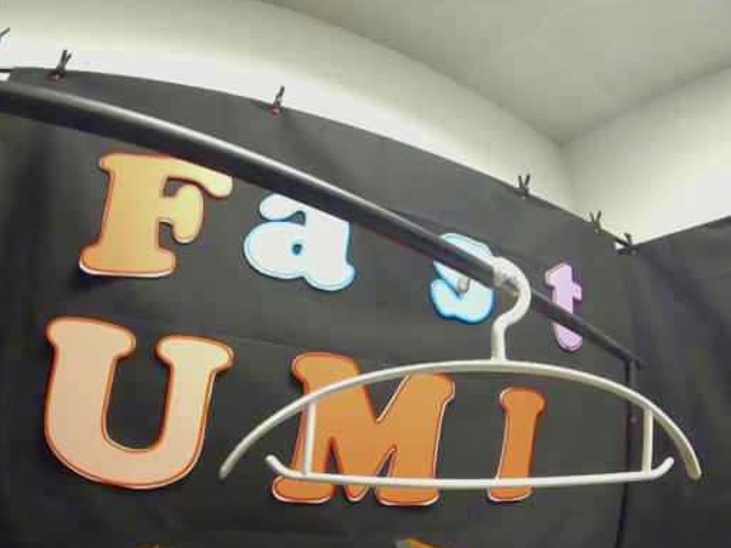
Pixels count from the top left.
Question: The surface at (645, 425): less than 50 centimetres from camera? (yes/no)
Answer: yes

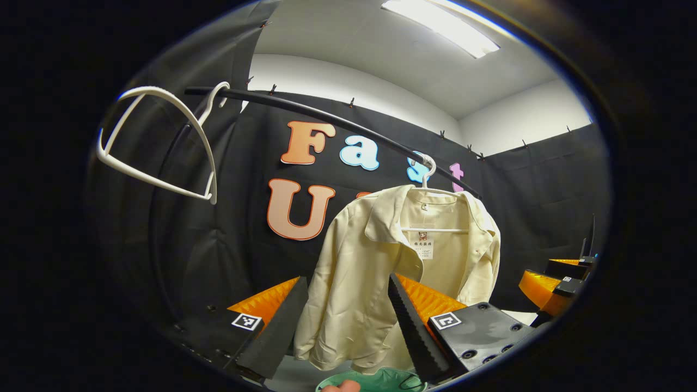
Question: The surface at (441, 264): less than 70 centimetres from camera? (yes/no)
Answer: yes

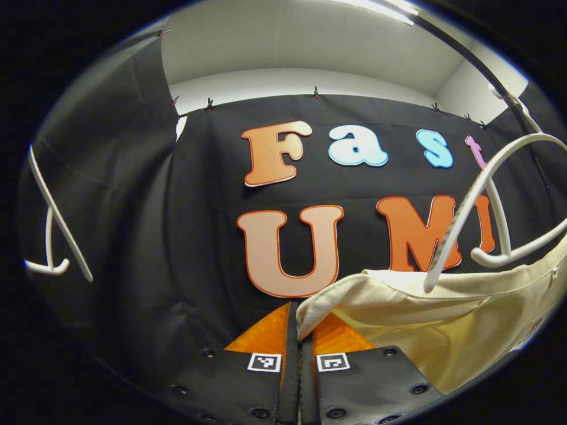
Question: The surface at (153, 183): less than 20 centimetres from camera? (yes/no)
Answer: no

